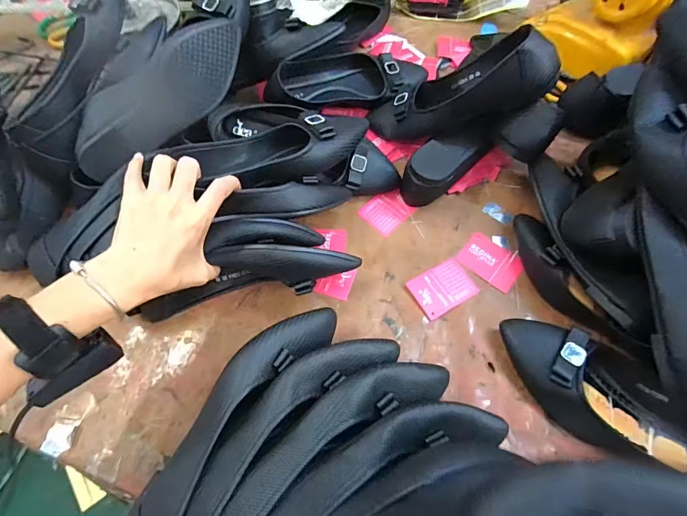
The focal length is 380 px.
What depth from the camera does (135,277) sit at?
32.1 cm

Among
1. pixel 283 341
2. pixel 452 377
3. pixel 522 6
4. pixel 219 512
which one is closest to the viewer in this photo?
pixel 219 512

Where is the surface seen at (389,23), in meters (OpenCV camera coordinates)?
(0.084, -0.430, 0.694)

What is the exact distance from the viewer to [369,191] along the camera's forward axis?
20.13 inches

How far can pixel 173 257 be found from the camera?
33.9 cm

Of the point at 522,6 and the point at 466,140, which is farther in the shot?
the point at 522,6

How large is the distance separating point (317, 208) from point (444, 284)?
0.179m

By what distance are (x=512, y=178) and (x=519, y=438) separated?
0.339 metres

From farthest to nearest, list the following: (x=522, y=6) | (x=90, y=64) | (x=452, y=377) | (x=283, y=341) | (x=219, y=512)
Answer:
1. (x=522, y=6)
2. (x=90, y=64)
3. (x=452, y=377)
4. (x=283, y=341)
5. (x=219, y=512)

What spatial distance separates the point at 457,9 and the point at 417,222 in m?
0.483

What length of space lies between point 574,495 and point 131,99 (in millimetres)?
546

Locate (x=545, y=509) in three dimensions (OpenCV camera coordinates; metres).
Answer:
(0.113, 0.141, 0.212)

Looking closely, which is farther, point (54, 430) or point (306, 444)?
point (54, 430)

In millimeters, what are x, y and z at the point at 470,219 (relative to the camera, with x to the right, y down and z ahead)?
(171, -52, 508)

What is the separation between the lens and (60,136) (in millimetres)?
456

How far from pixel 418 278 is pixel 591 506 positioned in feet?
0.942

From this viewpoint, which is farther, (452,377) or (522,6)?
(522,6)

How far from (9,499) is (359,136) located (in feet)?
1.850

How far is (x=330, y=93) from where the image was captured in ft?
1.965

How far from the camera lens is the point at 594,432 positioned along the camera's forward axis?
35.0cm

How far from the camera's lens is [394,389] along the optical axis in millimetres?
350

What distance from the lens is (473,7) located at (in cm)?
71.5

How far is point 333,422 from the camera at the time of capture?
0.321 meters
